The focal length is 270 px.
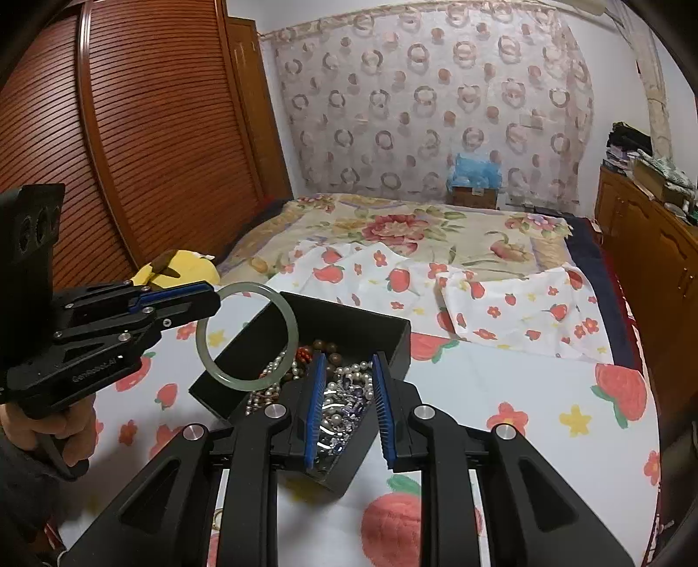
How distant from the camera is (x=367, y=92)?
1.50 metres

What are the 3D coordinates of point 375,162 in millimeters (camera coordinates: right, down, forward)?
(208, -998, 1848)

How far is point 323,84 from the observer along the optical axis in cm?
155.4

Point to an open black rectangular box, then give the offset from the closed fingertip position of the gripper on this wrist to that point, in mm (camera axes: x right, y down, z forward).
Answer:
[349,325], offset (0, -11, 93)

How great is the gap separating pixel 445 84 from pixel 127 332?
1.98 meters

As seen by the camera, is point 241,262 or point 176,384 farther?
point 241,262

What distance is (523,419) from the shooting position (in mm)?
161

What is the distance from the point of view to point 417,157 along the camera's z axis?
1704 millimetres

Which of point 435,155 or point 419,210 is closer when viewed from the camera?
point 419,210

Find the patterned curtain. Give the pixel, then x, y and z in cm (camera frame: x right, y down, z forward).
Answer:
(436, 100), at (59.0, -129.7, 138.2)

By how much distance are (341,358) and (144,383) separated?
0.849 feet

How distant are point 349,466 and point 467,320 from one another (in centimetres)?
49.9

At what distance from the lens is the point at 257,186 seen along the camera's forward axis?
1200 millimetres

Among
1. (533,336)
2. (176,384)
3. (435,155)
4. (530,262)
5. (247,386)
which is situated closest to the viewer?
(247,386)

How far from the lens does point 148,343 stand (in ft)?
0.36

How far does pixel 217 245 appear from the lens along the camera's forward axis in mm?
1042

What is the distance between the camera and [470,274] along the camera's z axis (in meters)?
0.66

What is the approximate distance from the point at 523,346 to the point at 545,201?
1604 mm

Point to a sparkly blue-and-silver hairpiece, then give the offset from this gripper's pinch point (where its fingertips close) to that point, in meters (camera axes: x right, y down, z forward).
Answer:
[340,401], offset (-0.007, 0.043, 0.062)

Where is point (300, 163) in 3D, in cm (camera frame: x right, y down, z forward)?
(-40.8, -112.4, 209.6)
